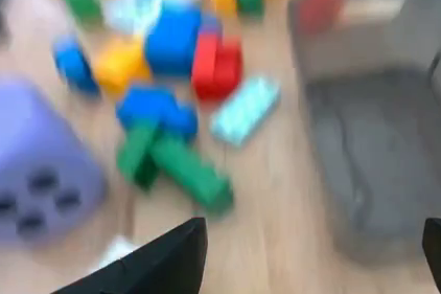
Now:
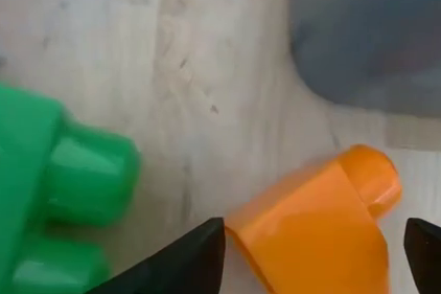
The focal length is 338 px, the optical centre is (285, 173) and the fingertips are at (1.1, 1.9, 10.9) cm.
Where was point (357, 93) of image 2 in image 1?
[384, 250]
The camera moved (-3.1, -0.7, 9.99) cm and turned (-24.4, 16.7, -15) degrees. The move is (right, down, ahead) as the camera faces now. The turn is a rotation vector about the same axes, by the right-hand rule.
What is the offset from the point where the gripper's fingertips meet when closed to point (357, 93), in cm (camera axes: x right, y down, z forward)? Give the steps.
Match in image 1: (384, 250)
Lens distortion: small
With the camera's turn undone = (384, 250) rotated by (24.4, -16.7, 15) degrees = (278, 114)
Disparity in x = 278 - 357 = -79 px
Pixels from centre = 278 - 285 = -7 px
Depth = (focal length * move right - pixels from centre * move ahead) / disparity = (338 * (-3.1) - (-7) * 9.99) / (-79) = (-1047.8 - (-69.93)) / (-79) = -977.87 / (-79) = 12.4 cm
Right of the camera = (x - centre x) * depth / focal length = (357 - 285) * 12.4 / 338 = 2.6 cm
Down from the camera = (y - centre y) * depth / focal length = (93 - 173) * 12.4 / 338 = -2.9 cm
Offset = (right, down, depth) - fingertips = (2.6, -2.9, 12.4) - (1.1, 1.9, 10.9) = (1.5, -4.8, 1.5) cm
Would the fingertips close on that exact spot? no
